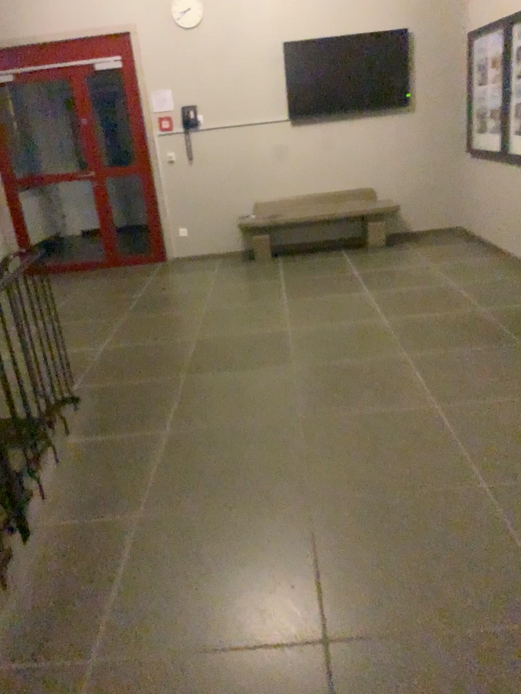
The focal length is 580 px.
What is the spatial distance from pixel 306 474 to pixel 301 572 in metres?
0.57

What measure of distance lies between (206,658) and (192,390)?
1849mm

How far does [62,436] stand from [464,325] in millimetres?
2605

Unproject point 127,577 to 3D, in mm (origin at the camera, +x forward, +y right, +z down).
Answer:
(2012, -454, 821)

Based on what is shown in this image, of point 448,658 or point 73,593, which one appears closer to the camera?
point 448,658

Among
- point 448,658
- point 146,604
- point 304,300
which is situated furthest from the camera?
point 304,300

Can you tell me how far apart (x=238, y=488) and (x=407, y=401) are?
1.05 m

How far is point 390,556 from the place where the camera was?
1978 mm

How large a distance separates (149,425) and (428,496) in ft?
4.82

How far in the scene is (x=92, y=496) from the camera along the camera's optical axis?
2.49m

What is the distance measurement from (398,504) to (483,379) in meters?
1.18

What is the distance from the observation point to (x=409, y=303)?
4.43 m

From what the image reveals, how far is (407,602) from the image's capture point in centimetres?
179

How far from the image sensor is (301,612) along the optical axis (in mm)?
1791

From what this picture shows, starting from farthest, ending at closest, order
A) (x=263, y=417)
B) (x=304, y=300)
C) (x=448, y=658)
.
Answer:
1. (x=304, y=300)
2. (x=263, y=417)
3. (x=448, y=658)

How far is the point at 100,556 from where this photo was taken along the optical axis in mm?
2133

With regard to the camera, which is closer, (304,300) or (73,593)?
(73,593)

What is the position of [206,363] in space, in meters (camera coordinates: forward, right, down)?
(3.77, -0.34, 0.15)

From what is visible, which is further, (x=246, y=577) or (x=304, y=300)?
(x=304, y=300)

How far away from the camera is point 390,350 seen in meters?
3.65

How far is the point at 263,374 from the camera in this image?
11.5 ft

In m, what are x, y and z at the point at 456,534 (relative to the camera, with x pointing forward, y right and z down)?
(2.04, 0.69, 0.68)

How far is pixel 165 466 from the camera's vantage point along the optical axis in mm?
2658
